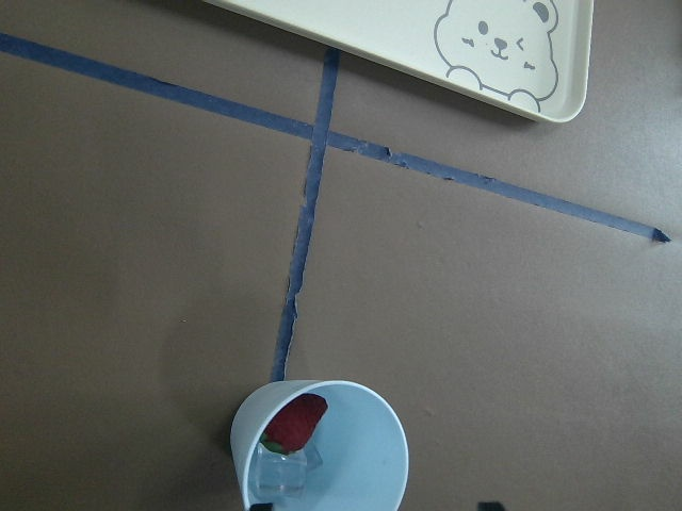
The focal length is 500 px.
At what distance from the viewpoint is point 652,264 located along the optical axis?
1.366 ft

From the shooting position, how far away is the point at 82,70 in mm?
265

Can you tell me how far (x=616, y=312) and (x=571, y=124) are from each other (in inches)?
6.10

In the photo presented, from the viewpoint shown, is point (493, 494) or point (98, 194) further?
point (493, 494)

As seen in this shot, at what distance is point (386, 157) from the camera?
0.329 meters

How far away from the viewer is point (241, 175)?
0.961ft

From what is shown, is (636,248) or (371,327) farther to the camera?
(636,248)

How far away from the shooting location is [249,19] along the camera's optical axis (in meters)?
0.300

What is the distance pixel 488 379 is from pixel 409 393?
63mm

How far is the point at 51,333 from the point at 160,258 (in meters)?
0.065

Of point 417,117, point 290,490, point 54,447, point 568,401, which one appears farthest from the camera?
point 568,401

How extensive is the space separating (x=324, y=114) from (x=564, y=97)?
0.202 m

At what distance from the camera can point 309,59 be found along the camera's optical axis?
0.313 meters

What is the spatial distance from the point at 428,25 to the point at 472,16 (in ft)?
0.132

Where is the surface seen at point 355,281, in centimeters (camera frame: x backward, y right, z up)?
(-31.5, 0.9, -1.5)

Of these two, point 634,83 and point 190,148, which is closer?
point 190,148

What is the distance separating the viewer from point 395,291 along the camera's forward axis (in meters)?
0.325

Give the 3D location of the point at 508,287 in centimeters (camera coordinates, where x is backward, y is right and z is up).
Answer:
(-35.9, 12.1, -2.1)

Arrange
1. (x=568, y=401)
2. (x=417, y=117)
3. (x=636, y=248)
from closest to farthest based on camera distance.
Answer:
(x=417, y=117)
(x=568, y=401)
(x=636, y=248)

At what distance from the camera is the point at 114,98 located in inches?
10.62

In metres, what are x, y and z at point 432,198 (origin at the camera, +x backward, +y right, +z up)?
(-0.340, 0.062, 0.041)

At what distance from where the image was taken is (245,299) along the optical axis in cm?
28.9

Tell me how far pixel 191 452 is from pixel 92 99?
19.9 cm
